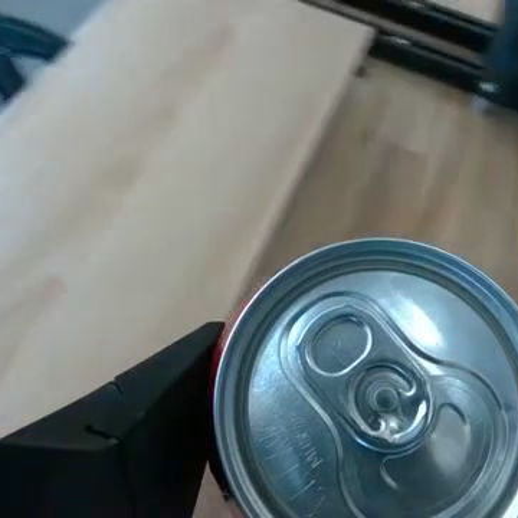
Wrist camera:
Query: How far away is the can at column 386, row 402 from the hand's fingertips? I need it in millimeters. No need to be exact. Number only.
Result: 29
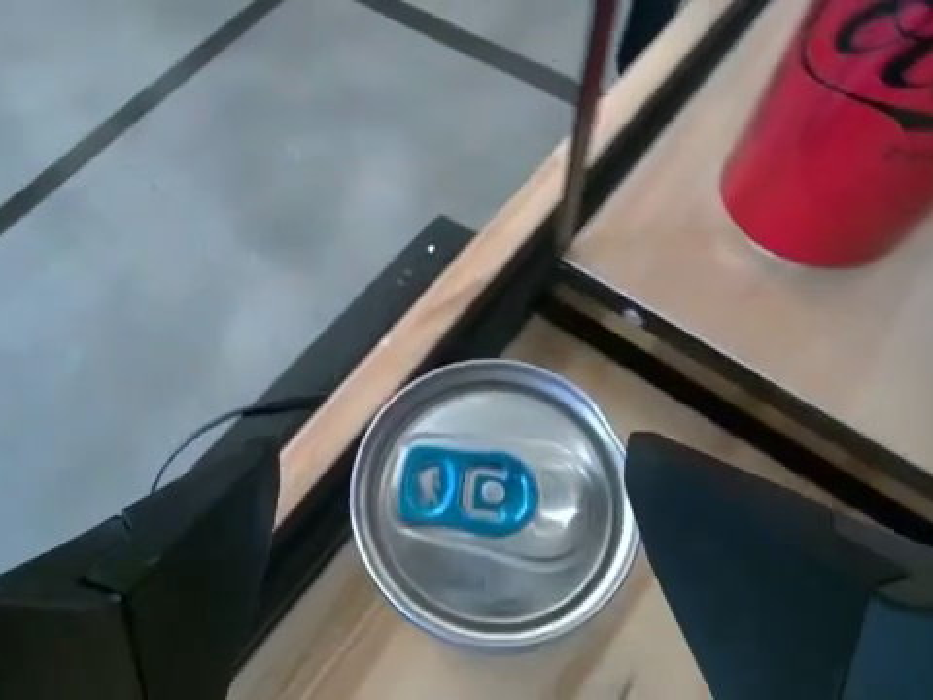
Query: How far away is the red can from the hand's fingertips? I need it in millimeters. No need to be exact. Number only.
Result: 158
